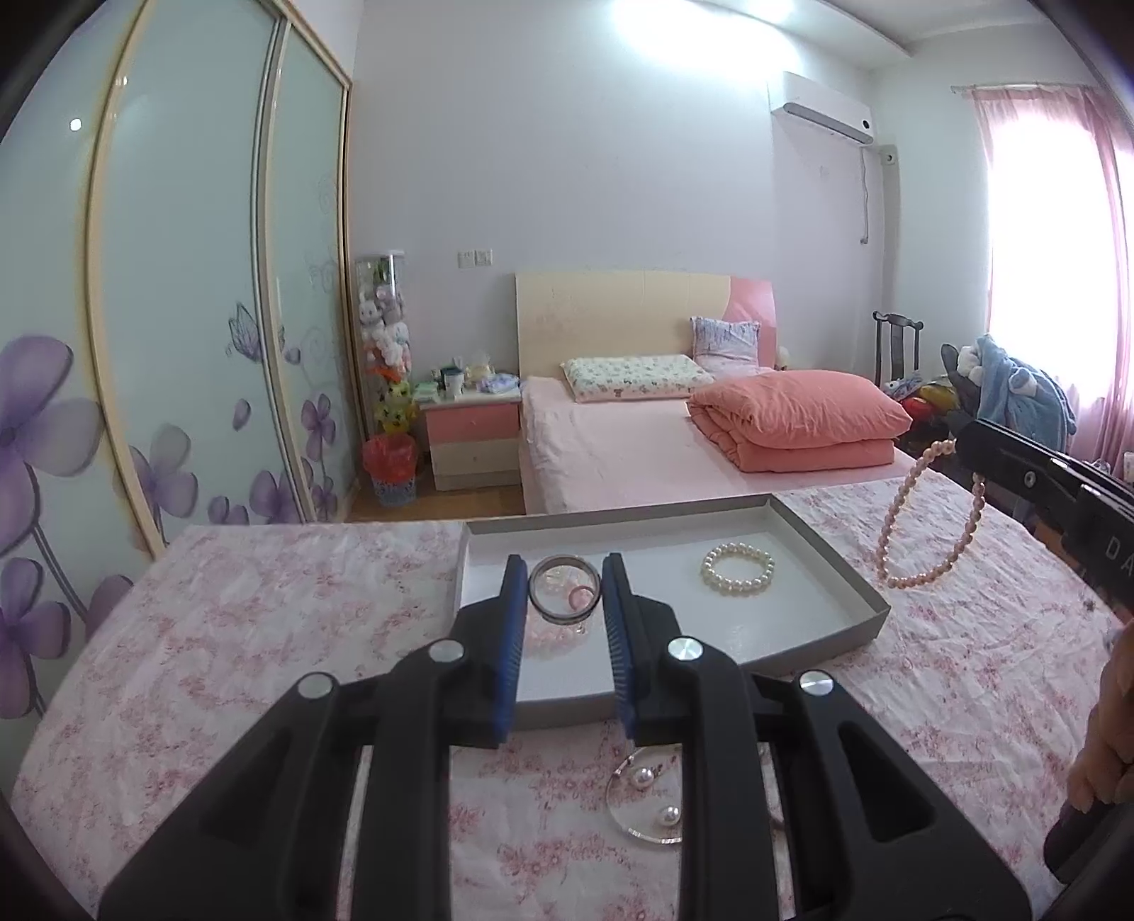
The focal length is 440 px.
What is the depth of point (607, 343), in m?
2.207
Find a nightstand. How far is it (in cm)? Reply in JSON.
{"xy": [474, 430], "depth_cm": 199.7}
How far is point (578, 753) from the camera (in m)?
0.218
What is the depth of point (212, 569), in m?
0.354
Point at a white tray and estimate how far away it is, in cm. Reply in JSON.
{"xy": [816, 608], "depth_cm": 31.5}
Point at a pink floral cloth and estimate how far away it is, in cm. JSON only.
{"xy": [210, 625], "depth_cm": 28.1}
